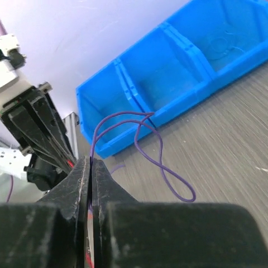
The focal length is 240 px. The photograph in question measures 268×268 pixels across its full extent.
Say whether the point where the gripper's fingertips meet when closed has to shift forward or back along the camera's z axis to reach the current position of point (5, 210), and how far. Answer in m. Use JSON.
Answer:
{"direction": "back", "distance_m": 0.116}

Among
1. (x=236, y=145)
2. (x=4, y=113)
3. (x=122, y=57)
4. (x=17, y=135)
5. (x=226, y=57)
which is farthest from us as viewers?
(x=122, y=57)

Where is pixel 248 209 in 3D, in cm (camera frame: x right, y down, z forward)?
(18.1, 12.0, 41.7)

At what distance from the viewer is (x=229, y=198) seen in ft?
1.447

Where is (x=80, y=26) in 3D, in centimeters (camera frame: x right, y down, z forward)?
(-15.7, -31.1, 68.2)

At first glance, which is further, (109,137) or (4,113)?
(109,137)

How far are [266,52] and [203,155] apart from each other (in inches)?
9.55

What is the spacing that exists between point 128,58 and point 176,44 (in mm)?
152

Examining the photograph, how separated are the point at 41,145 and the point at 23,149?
52mm

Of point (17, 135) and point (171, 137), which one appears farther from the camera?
point (171, 137)

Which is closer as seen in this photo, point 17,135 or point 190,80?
point 17,135

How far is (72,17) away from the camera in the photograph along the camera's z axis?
0.659 m

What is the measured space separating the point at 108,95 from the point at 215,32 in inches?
13.50

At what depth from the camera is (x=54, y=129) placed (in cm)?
31.3

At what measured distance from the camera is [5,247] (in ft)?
0.093

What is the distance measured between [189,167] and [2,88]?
38.2 centimetres

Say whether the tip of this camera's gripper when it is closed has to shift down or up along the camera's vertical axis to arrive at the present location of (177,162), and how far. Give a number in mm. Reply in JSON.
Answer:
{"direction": "down", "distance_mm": 43}

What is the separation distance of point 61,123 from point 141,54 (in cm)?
42.4

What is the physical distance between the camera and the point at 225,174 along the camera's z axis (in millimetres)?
466

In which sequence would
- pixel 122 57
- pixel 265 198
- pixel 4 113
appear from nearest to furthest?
1. pixel 4 113
2. pixel 265 198
3. pixel 122 57

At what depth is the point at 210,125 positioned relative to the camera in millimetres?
543

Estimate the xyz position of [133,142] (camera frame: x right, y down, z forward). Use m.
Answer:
(-0.005, 0.022, 0.628)

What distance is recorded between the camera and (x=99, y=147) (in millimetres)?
599

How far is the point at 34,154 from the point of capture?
1.808 ft

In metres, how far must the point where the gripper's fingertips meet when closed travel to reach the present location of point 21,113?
0.183

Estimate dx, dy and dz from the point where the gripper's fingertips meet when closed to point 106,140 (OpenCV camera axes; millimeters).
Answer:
(-50, 0, 503)

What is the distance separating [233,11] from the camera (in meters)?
0.623
